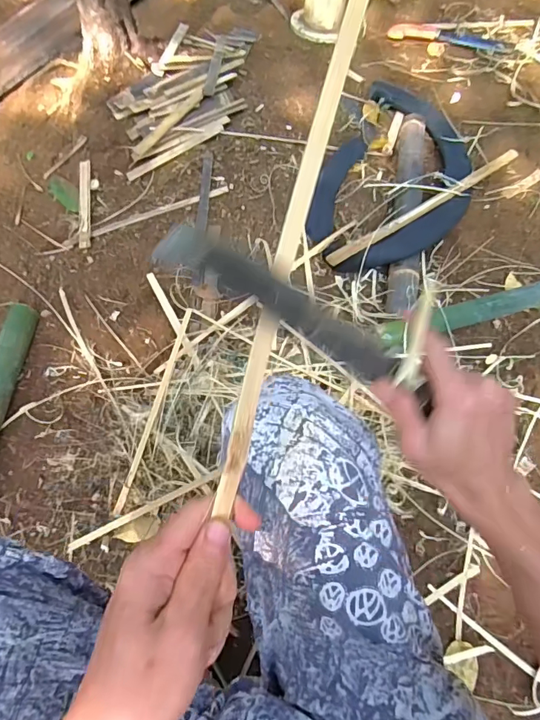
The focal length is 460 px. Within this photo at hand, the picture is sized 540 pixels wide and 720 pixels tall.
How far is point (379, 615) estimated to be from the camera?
381mm

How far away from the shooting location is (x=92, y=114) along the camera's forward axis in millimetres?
1114

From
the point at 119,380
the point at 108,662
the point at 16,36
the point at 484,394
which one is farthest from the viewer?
the point at 16,36

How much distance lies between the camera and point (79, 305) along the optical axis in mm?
979

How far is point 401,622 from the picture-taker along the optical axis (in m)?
0.395

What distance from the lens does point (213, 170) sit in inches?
41.77

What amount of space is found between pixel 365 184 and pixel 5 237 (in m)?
0.859

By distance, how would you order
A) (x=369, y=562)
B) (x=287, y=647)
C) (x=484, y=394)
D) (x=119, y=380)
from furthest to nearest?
(x=119, y=380)
(x=287, y=647)
(x=369, y=562)
(x=484, y=394)

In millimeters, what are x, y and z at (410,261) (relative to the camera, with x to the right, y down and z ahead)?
(300, -210, 976)

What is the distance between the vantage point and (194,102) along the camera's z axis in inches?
43.76

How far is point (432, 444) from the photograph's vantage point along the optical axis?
328 millimetres

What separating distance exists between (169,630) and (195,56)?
1316 millimetres

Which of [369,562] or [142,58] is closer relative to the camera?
[369,562]

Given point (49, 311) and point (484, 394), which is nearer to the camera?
point (484, 394)

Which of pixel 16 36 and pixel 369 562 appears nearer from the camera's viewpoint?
pixel 369 562

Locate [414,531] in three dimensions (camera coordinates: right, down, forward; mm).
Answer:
(245, 290, 772)

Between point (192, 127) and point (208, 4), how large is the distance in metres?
0.675

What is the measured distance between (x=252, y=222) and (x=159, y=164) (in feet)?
0.889

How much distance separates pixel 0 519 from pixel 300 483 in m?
0.669

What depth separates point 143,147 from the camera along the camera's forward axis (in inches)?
42.86

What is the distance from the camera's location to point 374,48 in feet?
4.703

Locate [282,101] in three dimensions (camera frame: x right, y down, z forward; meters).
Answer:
(0.033, -0.686, 1.216)

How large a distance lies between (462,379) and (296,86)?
3.990ft
